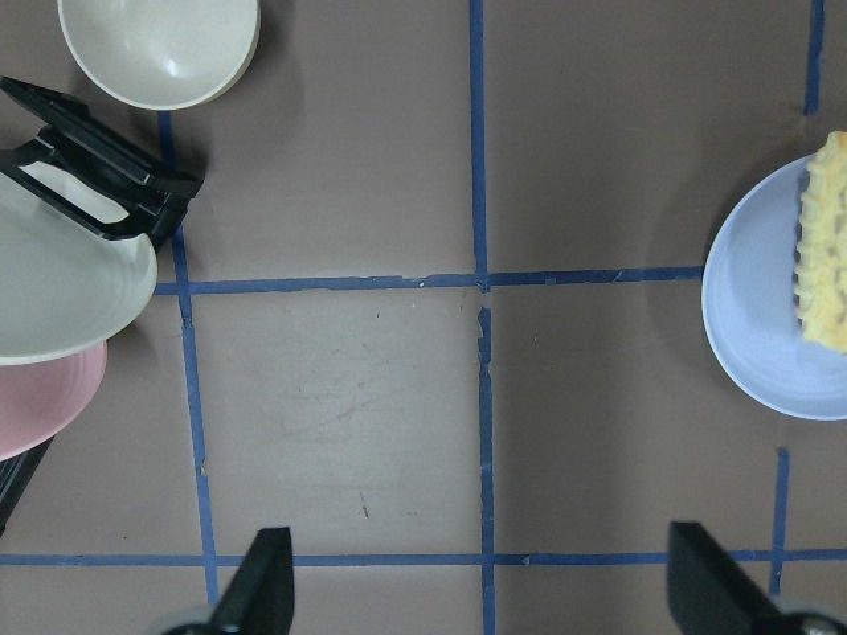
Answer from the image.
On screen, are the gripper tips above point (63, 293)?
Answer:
No.
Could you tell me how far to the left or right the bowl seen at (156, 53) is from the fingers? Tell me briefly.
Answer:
It comes to 8.6 inches left.
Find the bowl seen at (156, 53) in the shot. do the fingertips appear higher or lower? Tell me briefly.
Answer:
The fingertips are lower in the shot.
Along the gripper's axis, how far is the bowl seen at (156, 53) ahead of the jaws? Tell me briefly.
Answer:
Around 12.8 inches forward.
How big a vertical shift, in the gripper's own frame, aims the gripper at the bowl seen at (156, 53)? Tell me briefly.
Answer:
It's 8.7 inches up.
